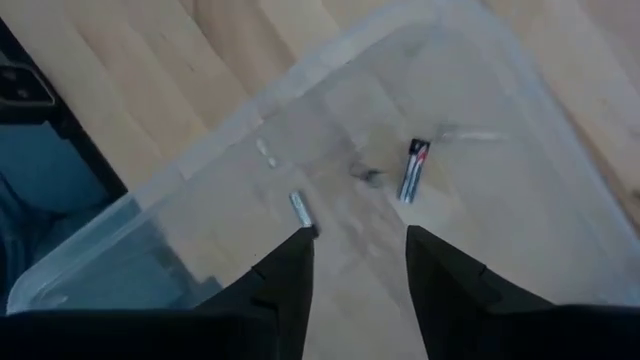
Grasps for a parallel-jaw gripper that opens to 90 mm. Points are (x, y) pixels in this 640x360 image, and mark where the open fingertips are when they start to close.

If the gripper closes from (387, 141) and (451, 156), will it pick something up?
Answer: Yes

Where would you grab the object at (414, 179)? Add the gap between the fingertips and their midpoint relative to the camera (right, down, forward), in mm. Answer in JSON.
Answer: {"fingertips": [[381, 146], [454, 150]], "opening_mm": 54, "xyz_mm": [73, -26, 249]}

